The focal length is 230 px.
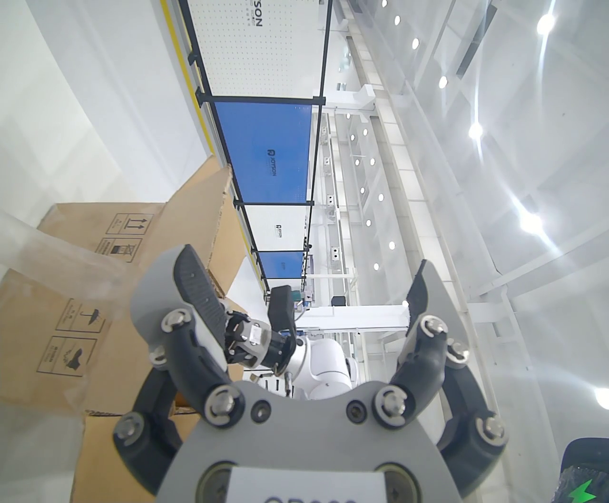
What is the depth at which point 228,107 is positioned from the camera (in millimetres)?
2168

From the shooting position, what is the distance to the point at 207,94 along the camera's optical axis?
205.2cm

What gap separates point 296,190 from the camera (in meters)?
3.154

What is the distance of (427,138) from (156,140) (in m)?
7.308

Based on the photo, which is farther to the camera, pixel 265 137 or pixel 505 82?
pixel 505 82

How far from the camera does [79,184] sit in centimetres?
32.3

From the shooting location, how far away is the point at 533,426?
12.605 feet

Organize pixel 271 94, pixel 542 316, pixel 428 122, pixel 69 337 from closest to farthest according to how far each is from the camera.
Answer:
1. pixel 69 337
2. pixel 271 94
3. pixel 542 316
4. pixel 428 122

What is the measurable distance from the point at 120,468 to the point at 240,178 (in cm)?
305.6

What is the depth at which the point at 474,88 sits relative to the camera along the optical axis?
4.867 meters

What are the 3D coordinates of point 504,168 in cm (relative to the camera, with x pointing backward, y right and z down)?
(-438.1, 392.4, -168.9)

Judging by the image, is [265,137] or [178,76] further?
[265,137]

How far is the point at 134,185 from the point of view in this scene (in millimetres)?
1258

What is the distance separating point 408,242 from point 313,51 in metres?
6.196

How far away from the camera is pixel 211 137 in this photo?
93.18 inches

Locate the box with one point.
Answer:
[56, 333]

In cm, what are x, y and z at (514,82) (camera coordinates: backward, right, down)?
(-387.5, 385.4, -321.6)

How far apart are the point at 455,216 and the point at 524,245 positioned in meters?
1.946
